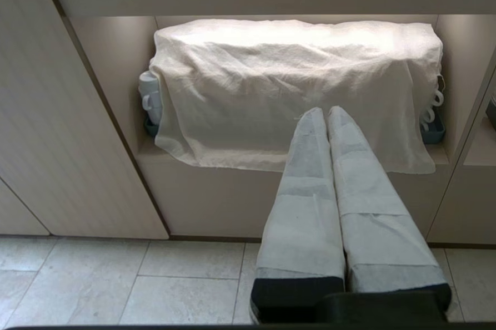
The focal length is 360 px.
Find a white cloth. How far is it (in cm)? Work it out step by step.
Position in the image: (246, 72)
Opposite edges: (161, 93), (432, 97)
Apparent span = √((432 − 161)² + (97 − 93)²) = 271 px
True span ≈ 67.6 cm
Depth = focal length × true span ÷ apparent span = 360 × 67.6 ÷ 271 = 89.8 cm
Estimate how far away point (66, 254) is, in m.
1.202
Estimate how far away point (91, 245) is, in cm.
122.0
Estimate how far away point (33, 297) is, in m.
1.110
